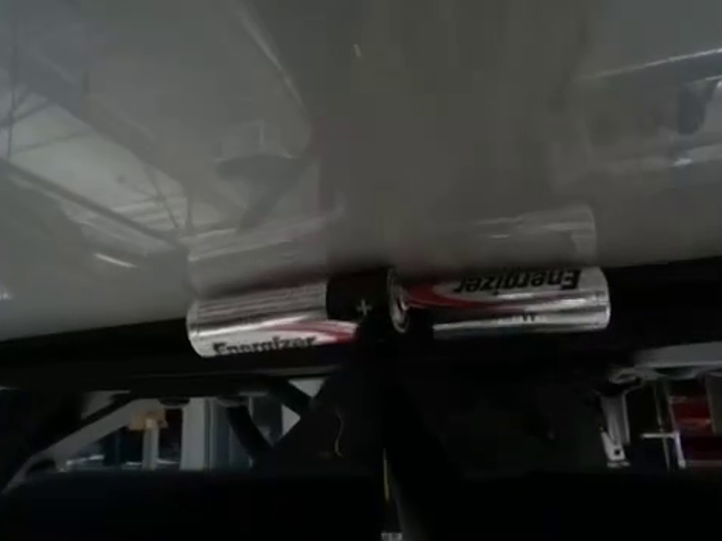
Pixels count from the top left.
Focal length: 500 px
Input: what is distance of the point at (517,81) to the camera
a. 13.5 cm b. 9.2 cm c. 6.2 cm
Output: c
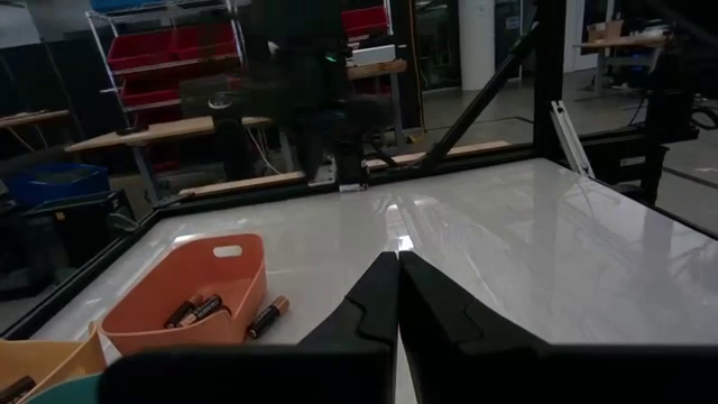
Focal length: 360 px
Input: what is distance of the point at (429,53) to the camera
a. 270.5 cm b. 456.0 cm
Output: b
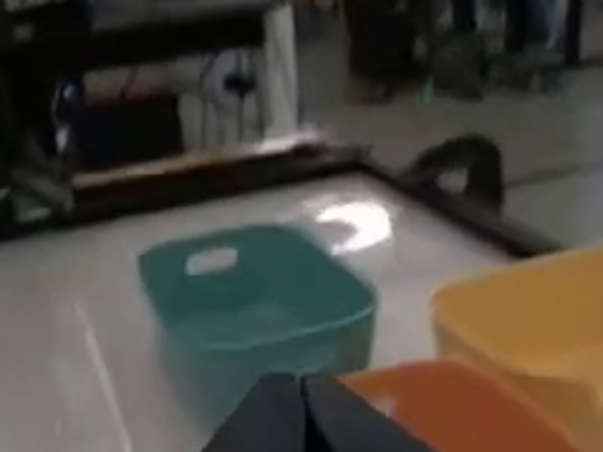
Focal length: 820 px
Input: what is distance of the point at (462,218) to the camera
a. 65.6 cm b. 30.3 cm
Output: a
